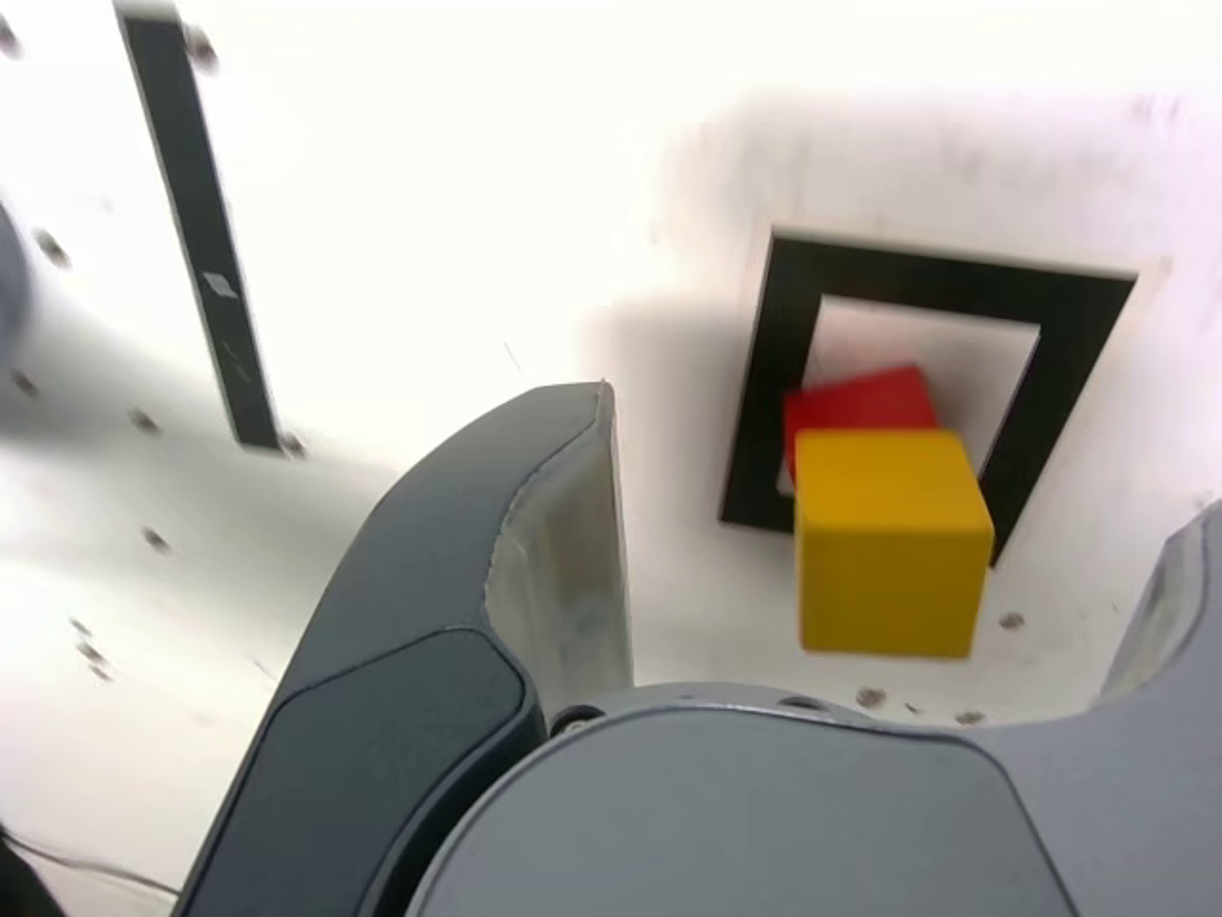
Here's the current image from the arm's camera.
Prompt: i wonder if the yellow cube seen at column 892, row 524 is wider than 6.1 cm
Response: no

